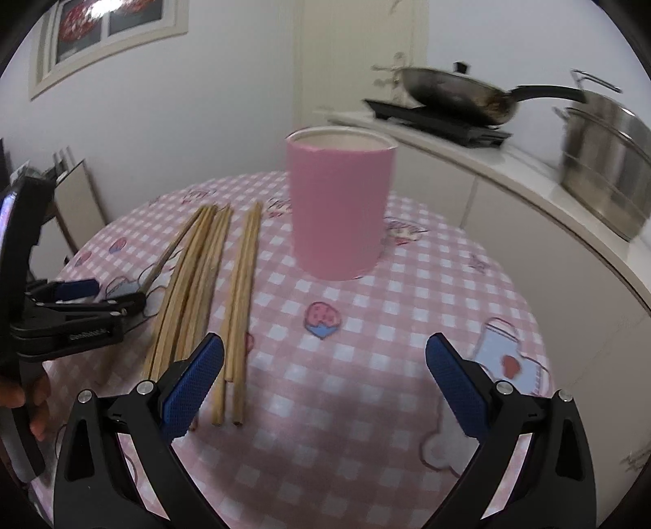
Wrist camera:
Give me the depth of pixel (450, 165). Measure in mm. It's 360mm away.
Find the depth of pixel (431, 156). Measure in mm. It's about 383mm away.
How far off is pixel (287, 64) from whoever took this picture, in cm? Close to 120.9cm.
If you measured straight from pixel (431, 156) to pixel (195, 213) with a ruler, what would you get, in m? That's roughly 0.384m.
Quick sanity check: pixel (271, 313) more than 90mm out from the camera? yes
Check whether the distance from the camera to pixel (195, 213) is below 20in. yes
